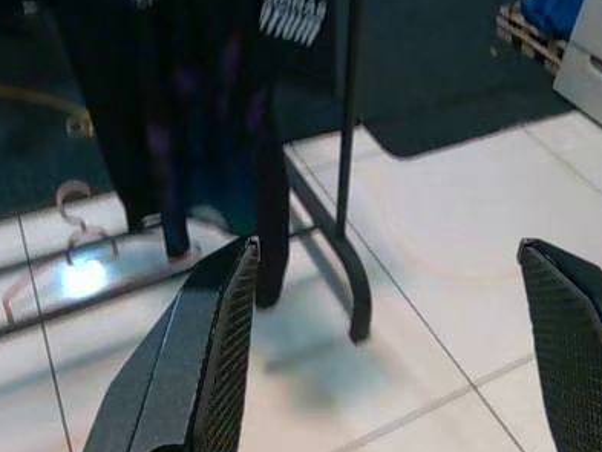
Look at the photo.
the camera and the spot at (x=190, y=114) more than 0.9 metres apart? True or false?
False
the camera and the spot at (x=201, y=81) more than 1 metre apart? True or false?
False
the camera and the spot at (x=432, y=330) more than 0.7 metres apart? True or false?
True
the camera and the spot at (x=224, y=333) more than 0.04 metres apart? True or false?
True
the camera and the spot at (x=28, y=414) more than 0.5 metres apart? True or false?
True
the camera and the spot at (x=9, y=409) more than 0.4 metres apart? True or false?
True
